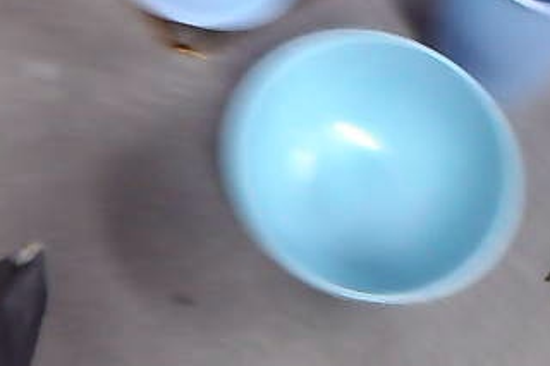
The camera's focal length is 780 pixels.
**Question:** How far must the fingertips go to be at the bowl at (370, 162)?
**Answer:** Approximately 9.9 inches

